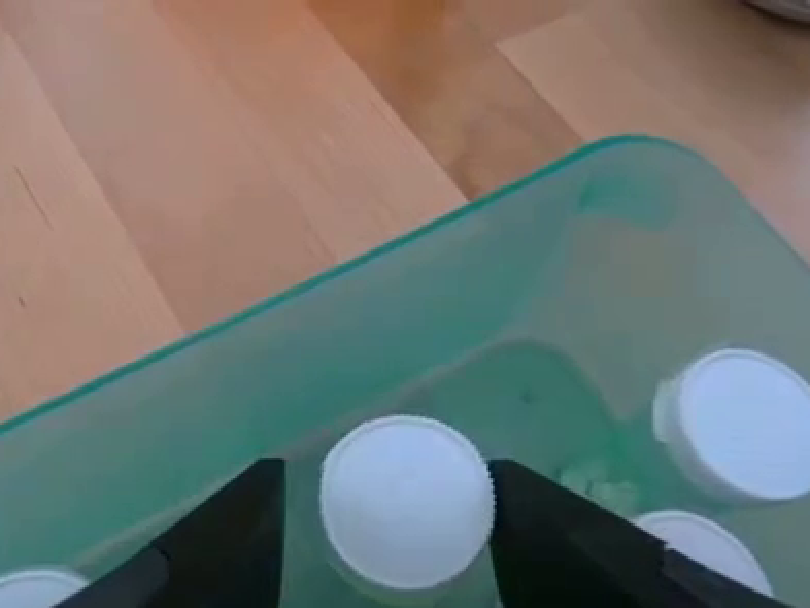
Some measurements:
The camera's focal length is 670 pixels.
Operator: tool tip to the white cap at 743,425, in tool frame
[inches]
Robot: 2.3 inches right; 0.3 inches up; 0.2 inches forward
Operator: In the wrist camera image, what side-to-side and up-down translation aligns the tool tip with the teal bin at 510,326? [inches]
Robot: 1.5 inches right; 0.0 inches up
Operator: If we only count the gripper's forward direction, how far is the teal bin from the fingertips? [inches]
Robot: 3.3 inches
